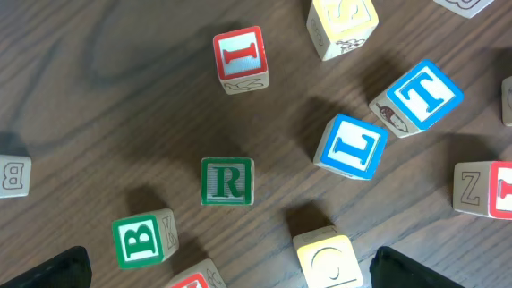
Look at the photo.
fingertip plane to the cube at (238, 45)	11.6 cm
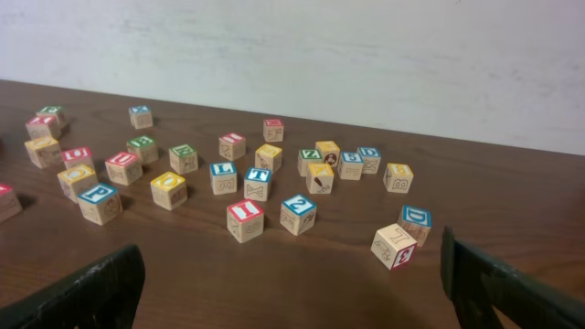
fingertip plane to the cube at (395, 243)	16.6 cm
